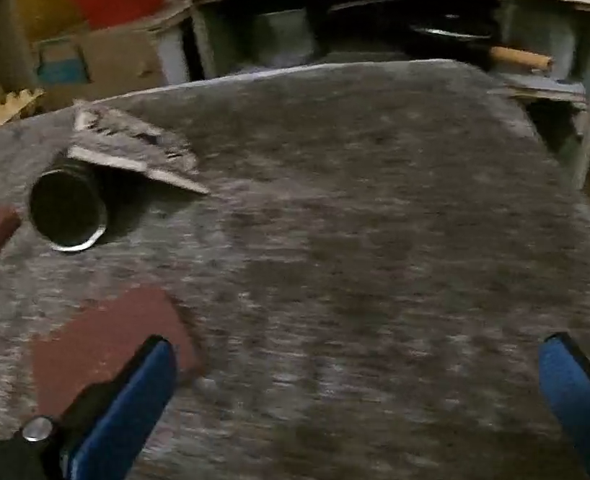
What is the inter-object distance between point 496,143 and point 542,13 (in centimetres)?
55.5

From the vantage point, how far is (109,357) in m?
0.192

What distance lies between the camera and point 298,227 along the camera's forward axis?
0.847 ft

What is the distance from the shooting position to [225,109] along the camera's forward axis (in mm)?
388

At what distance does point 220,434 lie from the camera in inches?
6.72

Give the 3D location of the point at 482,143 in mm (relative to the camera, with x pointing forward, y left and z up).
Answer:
(287, -131, 67)

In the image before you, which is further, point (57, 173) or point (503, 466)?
point (57, 173)

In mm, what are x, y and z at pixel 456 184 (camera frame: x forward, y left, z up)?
(259, -99, 34)

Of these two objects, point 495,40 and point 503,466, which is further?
point 495,40

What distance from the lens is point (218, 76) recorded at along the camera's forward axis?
82.2 centimetres

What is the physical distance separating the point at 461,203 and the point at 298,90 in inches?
8.29

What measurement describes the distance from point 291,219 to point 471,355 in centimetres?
13.2

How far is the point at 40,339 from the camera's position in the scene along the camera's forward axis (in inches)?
8.17

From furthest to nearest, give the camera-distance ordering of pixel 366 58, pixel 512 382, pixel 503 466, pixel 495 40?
pixel 366 58 > pixel 495 40 > pixel 512 382 > pixel 503 466

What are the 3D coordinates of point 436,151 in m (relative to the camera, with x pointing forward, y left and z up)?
(0.289, -0.097, 0.060)

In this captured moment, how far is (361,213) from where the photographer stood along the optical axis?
257 mm

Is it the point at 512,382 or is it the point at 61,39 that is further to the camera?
the point at 61,39

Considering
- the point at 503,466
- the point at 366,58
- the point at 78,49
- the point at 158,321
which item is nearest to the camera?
the point at 503,466

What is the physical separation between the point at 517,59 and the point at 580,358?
0.640 m

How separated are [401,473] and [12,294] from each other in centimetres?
25.6

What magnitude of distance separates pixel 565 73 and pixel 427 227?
631 mm

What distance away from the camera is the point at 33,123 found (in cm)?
43.1

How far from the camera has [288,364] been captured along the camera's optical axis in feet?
0.631
